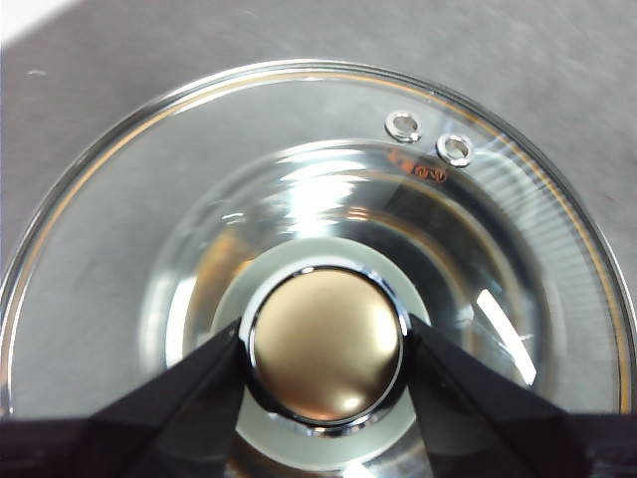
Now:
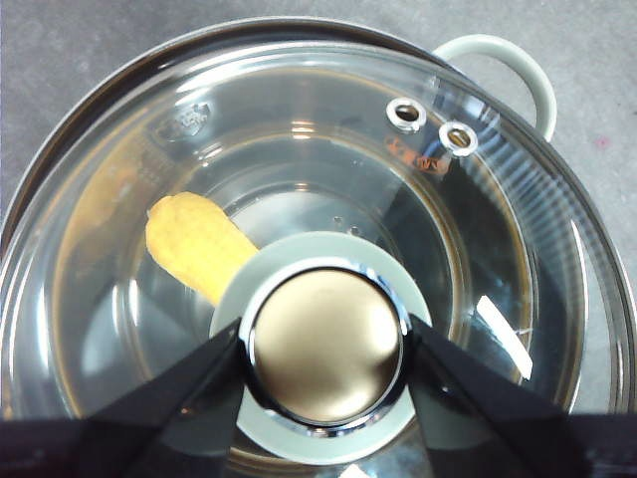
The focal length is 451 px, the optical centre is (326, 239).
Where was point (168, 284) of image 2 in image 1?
hidden
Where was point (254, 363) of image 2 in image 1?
moved
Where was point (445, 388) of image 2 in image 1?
on the gripper
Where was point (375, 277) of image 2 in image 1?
moved
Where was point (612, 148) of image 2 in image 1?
hidden
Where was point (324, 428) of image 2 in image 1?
moved
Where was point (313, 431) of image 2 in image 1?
moved
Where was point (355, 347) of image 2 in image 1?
moved
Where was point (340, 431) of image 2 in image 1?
moved
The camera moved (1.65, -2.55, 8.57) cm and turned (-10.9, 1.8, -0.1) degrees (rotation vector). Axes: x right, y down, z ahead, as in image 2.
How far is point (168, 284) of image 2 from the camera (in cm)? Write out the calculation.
In image 1: hidden, so can't triangulate
Depth ≈ 20.6 cm
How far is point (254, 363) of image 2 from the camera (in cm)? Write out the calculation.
In image 1: it moved, so can't triangulate
Depth ≈ 10.6 cm
